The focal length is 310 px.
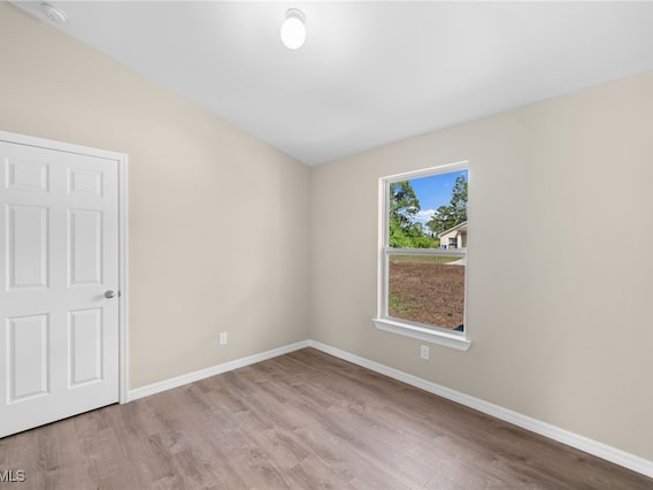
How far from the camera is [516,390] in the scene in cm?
232

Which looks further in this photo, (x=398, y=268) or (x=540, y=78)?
(x=398, y=268)

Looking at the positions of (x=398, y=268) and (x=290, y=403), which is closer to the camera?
(x=290, y=403)

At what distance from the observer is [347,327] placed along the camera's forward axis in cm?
357

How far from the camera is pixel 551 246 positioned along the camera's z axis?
2.18 m

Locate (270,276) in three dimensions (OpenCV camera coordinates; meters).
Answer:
(-0.68, 0.38, 3.63)

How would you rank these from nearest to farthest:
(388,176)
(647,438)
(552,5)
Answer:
(552,5) < (647,438) < (388,176)

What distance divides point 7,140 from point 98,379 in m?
1.88

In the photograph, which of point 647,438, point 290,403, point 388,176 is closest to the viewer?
point 647,438

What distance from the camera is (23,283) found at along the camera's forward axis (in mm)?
2072

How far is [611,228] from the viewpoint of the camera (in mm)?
1966

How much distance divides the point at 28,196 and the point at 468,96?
10.6 ft

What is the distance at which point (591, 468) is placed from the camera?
1890mm

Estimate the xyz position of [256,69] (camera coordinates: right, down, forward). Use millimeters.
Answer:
(-542, -1352, 2332)

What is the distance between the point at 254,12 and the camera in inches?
73.3

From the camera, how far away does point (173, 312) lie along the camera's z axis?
281cm

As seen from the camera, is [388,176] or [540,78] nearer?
[540,78]

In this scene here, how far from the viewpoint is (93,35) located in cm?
222

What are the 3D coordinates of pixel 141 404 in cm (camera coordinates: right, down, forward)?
(-156, 134, 250)

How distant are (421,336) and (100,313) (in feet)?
9.11

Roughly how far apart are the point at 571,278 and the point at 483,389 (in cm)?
108

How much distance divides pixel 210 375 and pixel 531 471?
2.67 m

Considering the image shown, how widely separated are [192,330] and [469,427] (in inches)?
98.5
